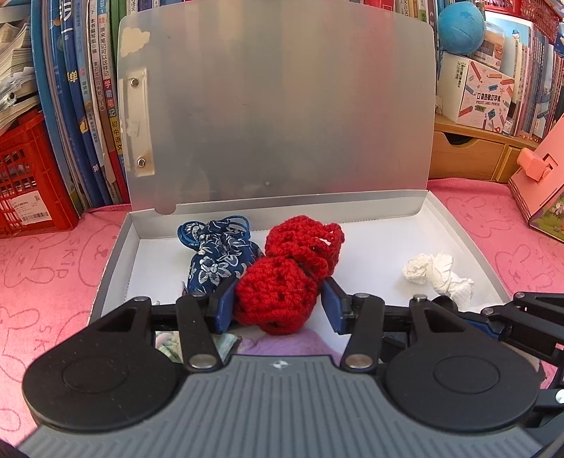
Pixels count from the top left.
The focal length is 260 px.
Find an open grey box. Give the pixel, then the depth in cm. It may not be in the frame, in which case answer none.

116,254, 17.7 cm

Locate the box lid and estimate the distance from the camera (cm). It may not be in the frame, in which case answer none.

279,117, 22.5 cm

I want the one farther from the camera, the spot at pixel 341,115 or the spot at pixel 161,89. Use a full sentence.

Between the spot at pixel 161,89 and the spot at pixel 341,115, the one that lies farther from the camera is the spot at pixel 341,115.

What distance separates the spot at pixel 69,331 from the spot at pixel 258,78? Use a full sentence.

The 3D distance between the spot at pixel 69,331 and the spot at pixel 258,78 comes to 26.9 cm.

